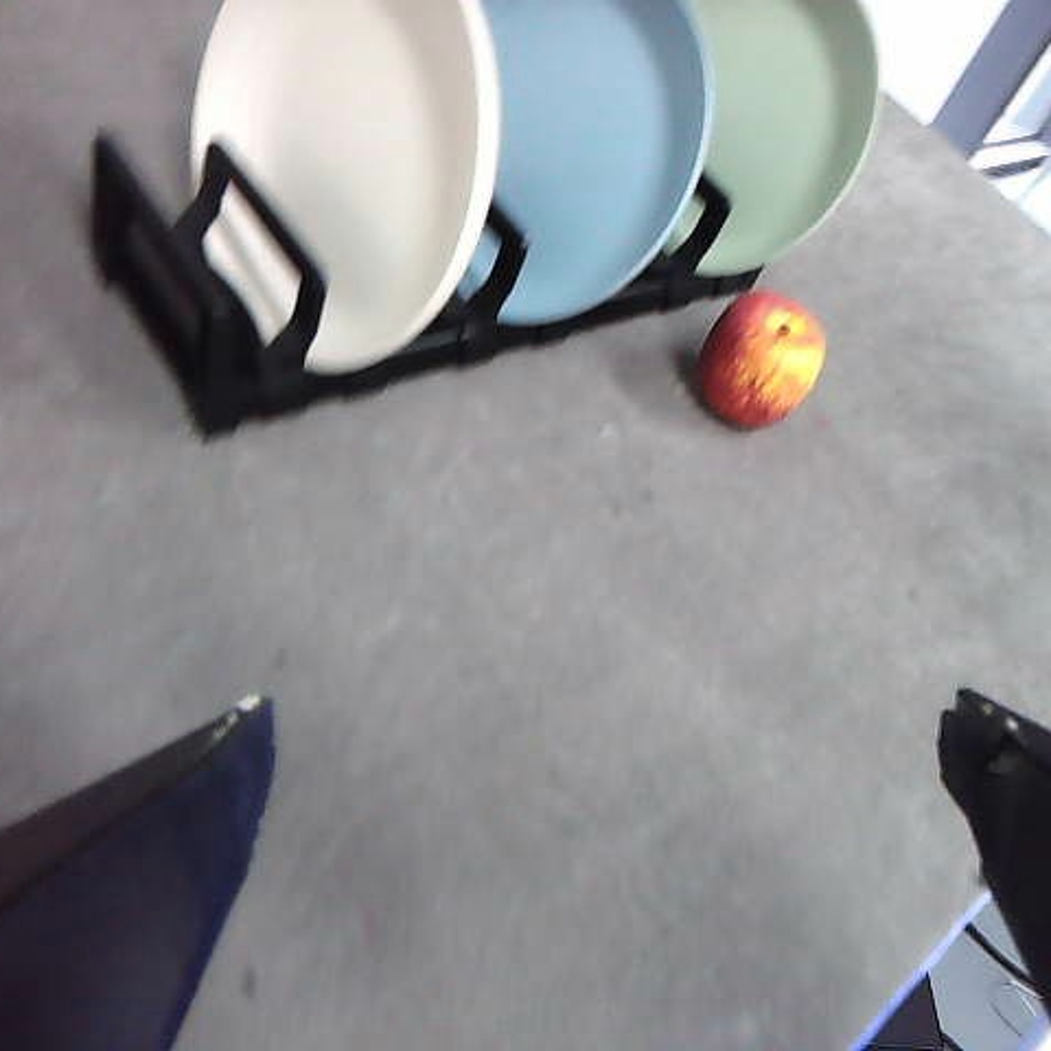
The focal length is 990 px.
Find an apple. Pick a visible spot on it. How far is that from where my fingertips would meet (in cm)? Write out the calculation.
Where the fingertips would meet: pixel (613, 727), depth ≈ 13.3 cm
Apple: pixel (765, 349), depth ≈ 57.2 cm
Ahead = object depth - fingertip depth = 57.2 - 13.3 = 43.9 cm
Right of the fingertips ≈ 8.7 cm
Down from the fingertips ≈ -12.9 cm
Straight-line distance = √(ahead² + right² + down²) = √(43.9² + 8.7² + (-12.9)²) = 46.6 cm
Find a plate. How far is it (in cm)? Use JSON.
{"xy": [357, 108], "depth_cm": 48.3}
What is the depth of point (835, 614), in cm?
54.6
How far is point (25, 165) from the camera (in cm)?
53.5
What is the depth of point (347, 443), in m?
0.497
